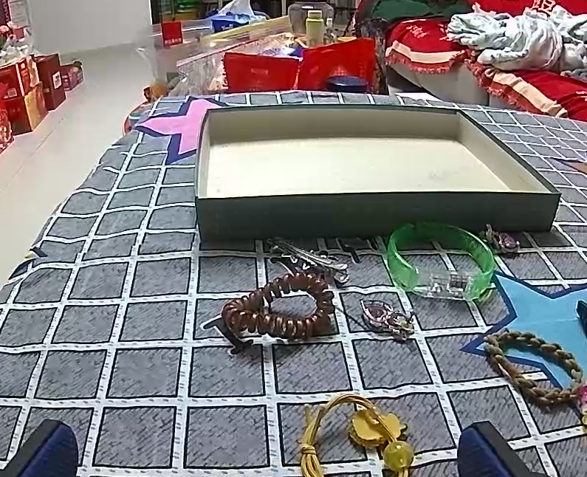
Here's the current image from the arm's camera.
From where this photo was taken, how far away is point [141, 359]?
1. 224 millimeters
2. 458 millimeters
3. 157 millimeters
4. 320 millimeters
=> 1. 224 millimeters
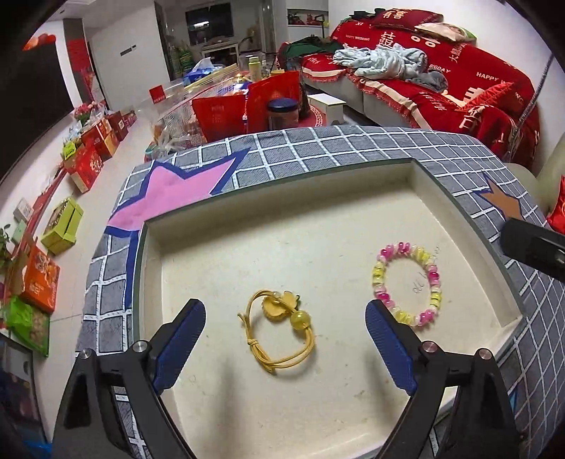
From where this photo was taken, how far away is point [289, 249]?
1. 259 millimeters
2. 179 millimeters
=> 2. 179 millimeters
